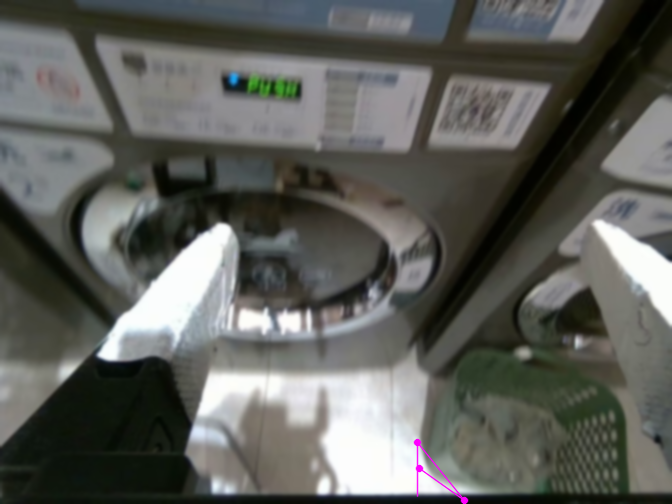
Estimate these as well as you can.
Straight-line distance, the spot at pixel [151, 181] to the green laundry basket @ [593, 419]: 105.2 cm.
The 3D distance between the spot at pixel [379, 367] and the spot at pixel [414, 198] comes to 76.5 cm.
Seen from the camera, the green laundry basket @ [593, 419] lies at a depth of 101.8 cm.
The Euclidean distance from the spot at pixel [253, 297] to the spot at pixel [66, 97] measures 46.0 cm.
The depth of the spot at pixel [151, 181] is 55.4 cm.
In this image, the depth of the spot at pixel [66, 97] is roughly 44.1 cm.
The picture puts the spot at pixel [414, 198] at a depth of 57.4 cm.
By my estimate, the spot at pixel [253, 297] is 83.0 cm from the camera.
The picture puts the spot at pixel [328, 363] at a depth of 117.5 cm.
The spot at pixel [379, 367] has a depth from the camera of 123.7 cm.
